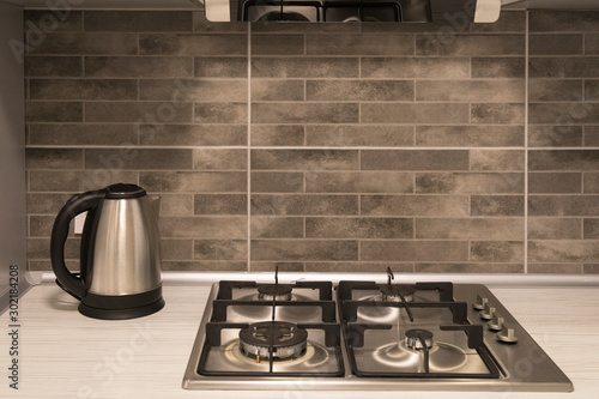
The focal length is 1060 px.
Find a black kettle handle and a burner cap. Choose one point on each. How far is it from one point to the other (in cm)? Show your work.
Black kettle handle: pixel (61, 239), depth ≈ 186.7 cm
Burner cap: pixel (276, 336), depth ≈ 172.9 cm
Difference across the image ≈ 41.0 cm
Depth difference = 186.7 - 172.9 = 13.8 cm
Distance = √(difference across the image² + depth difference²) = √(41.0² + 13.8²) = 43.3 cm
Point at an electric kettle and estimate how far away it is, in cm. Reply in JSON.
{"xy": [113, 253], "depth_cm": 187.8}
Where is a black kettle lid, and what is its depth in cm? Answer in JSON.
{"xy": [125, 191], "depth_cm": 189.8}
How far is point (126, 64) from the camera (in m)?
2.109
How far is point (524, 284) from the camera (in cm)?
213.0
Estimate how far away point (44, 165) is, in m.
2.126
